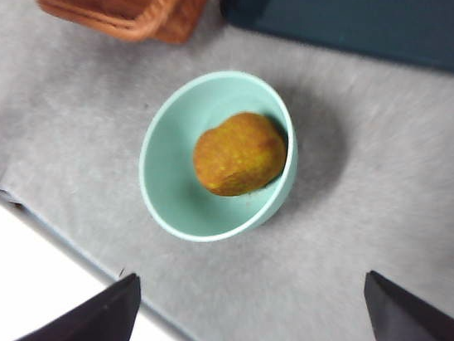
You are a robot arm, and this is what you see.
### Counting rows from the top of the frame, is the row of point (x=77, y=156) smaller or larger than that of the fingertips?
smaller

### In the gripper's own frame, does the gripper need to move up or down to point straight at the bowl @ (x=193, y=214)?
down

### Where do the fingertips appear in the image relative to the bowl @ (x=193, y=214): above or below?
below

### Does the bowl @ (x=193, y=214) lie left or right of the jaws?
left

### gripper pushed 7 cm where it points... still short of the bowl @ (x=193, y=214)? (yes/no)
yes

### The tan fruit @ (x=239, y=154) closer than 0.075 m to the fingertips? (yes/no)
no

